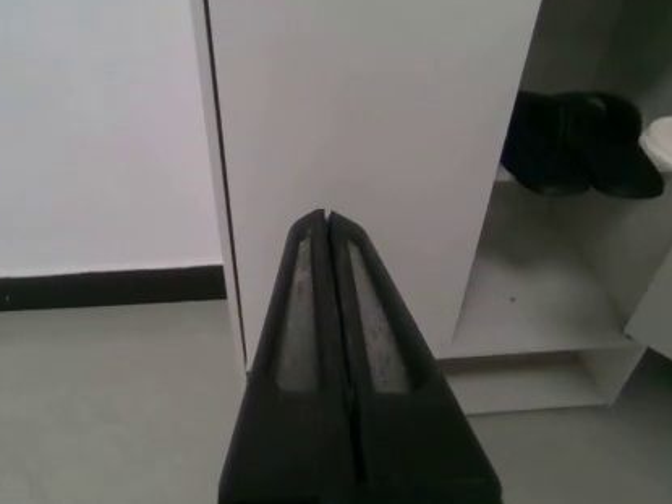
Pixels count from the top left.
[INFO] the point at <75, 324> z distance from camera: 902 mm
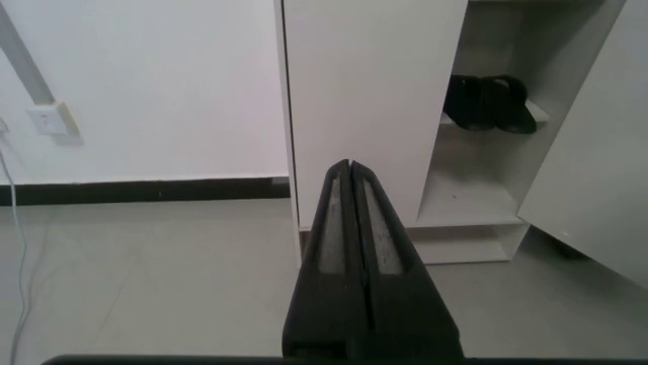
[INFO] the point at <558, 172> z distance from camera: 666 mm
